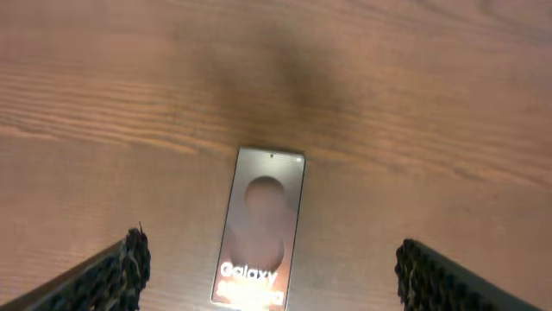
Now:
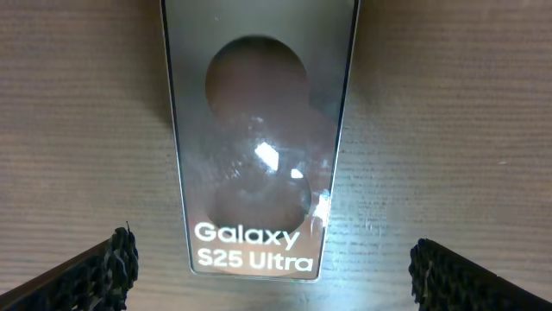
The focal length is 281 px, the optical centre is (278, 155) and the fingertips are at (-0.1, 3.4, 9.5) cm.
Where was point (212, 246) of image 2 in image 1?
[227, 280]
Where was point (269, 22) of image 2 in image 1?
[272, 171]
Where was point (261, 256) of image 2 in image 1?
[254, 289]
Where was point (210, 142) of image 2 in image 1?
[241, 217]
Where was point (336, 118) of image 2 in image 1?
[297, 210]
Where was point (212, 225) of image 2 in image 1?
[231, 264]
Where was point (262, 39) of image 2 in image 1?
[269, 177]
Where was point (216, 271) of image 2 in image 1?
[224, 301]
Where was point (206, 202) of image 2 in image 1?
[231, 249]
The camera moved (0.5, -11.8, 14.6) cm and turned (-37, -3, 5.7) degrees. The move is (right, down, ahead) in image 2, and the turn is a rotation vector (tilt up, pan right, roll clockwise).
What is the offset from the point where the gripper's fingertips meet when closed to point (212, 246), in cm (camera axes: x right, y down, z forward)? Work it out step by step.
In image 1: (227, 280)
Lens distortion: small
Without the rotation = (227, 280) rotated by (37, 3, -5.7) degrees = (248, 93)
Disparity in y = 93 − 246 = -153 px
Pixels from centre = 93 − 155 = -62 px
Depth = (focal length × move down − pixels from centre × move ahead) ÷ disparity = (281 × (-11.8) − (-62) × 14.6) ÷ (-153) = (-3315.8 − (-905.2)) ÷ (-153) = -2410.6 ÷ (-153) = 15.8 cm
Right of the camera = (x − centre x) × depth ÷ focal length = (212 − 278) × 15.8 ÷ 281 = -3.7 cm
Down from the camera = (y − centre y) × depth ÷ focal length = (246 − 155) × 15.8 ÷ 281 = 5.1 cm
From the fingertips = (right, down, depth) − fingertips = (-3.7, 5.1, 15.8) − (-0.1, 3.4, 9.5) = (-3.6, 1.7, 6.3) cm
Between the fingers? no
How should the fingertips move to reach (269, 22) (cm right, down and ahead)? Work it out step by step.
In image 1: (272, 171)
Lens distortion: small
Without the rotation = (272, 171) rotated by (37, 3, -5.7) degrees = (279, -33)
Disparity in y = -33 − 22 = -55 px
Pixels from centre = -33 − 155 = -188 px
Depth = (focal length × move down − pixels from centre × move ahead) ÷ disparity = (281 × (-11.8) − (-188) × 14.6) ÷ (-55) = (-3315.8 − (-2744.8)) ÷ (-55) = -571 ÷ (-55) = 10.4 cm
Right of the camera = (x − centre x) × depth ÷ focal length = (269 − 278) × 10.4 ÷ 281 = -0.3 cm
Down from the camera = (y − centre y) × depth ÷ focal length = (22 − 155) × 10.4 ÷ 281 = -4.9 cm
From the fingertips = (right, down, depth) − fingertips = (-0.3, -4.9, 10.4) − (-0.1, 3.4, 9.5) = (-0.2, -8.3, 0.9) cm
Between the fingers? no
